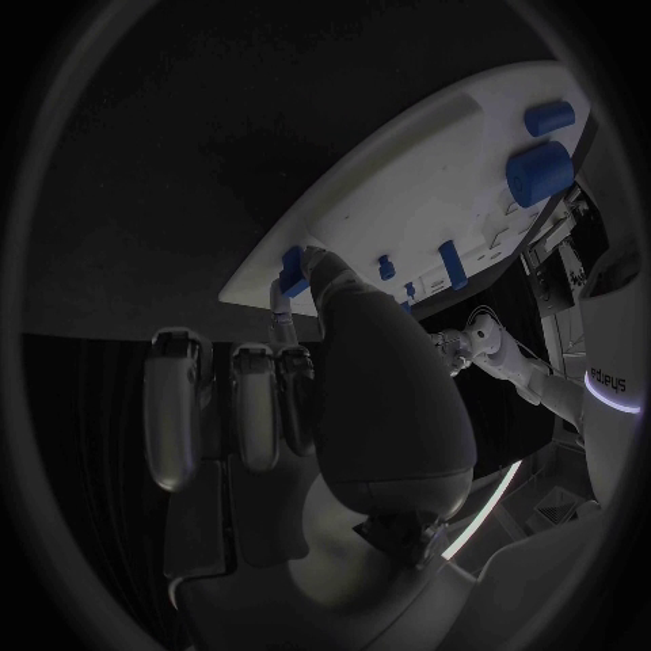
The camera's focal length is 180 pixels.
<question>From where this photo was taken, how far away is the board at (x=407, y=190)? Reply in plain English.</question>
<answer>Around 8.9 centimeters.</answer>
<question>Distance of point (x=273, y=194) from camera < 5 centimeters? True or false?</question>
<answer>False.</answer>
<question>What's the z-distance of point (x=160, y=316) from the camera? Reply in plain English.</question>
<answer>That's 16.2 centimeters.</answer>
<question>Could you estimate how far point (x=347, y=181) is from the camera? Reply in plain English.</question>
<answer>It's about 8.8 centimeters away.</answer>
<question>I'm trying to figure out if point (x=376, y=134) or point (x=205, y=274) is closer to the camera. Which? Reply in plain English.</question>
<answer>Looks like point (x=376, y=134).</answer>
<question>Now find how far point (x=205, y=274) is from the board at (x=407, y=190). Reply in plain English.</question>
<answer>Looks like 16.1 centimeters.</answer>
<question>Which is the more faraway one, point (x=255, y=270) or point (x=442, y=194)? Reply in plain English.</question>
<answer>Point (x=255, y=270) is further away.</answer>
